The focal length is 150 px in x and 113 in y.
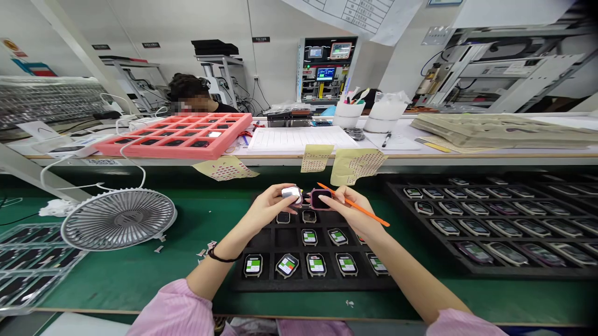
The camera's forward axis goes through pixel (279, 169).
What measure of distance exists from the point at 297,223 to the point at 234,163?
282 millimetres

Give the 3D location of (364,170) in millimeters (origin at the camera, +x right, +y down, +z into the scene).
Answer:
(239, 5, 420)

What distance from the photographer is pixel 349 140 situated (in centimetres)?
43.1

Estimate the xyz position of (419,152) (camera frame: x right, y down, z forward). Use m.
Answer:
(0.358, -0.058, 0.381)

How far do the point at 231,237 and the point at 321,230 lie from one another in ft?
0.846

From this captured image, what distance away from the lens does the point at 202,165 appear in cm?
42.1

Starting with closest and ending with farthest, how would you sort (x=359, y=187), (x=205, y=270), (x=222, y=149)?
1. (x=205, y=270)
2. (x=222, y=149)
3. (x=359, y=187)

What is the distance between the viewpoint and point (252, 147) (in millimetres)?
402

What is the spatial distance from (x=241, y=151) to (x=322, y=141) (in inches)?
9.05

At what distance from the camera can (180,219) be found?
0.473 meters

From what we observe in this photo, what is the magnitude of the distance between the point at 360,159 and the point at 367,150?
0.039 m

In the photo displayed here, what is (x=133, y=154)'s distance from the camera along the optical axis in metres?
0.363

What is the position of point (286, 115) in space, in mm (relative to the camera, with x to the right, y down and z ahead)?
(23, -250, 525)

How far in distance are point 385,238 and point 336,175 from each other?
23.5 cm

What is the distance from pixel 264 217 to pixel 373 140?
42.0cm

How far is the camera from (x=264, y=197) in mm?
269

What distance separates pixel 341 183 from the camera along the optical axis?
457 millimetres

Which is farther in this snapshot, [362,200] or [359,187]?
[359,187]

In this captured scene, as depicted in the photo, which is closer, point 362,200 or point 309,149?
point 362,200

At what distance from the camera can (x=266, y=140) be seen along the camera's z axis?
0.437m

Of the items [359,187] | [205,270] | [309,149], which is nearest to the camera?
[205,270]

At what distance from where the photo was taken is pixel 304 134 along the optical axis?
475mm

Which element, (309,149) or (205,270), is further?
(309,149)
